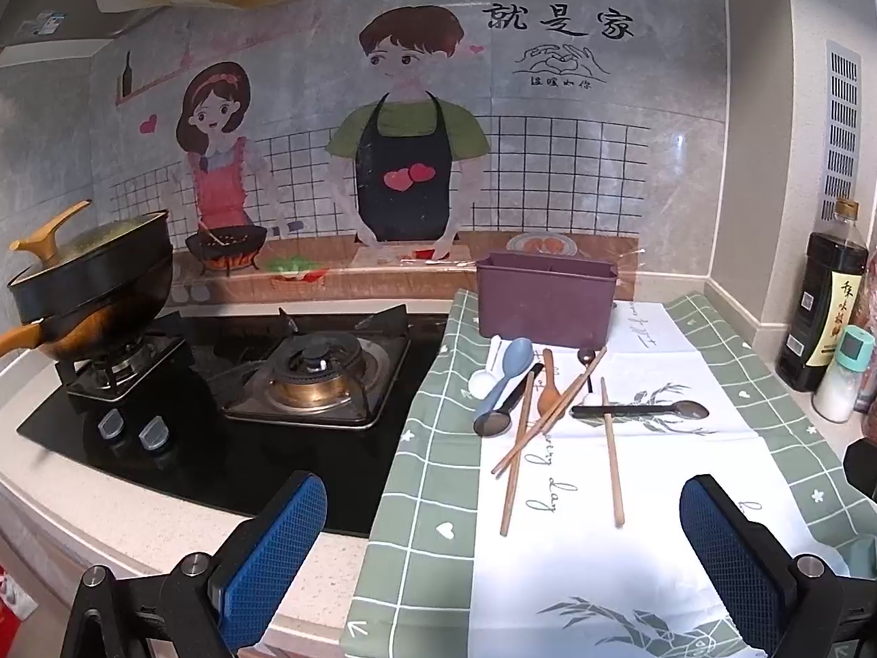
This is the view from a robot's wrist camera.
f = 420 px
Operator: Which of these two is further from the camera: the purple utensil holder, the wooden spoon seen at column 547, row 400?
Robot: purple utensil holder
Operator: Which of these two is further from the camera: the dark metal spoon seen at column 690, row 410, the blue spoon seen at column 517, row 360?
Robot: blue spoon
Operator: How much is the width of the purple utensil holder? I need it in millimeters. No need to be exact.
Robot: 179
